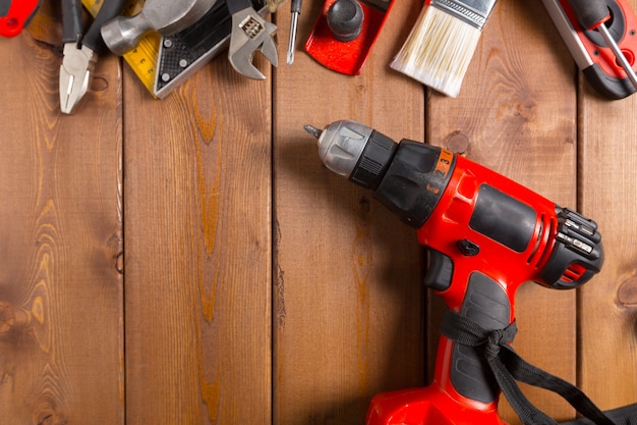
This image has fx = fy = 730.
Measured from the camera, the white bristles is 55.2 cm away.
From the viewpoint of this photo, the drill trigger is 52.2 cm away.
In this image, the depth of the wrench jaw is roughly 53.4 cm.
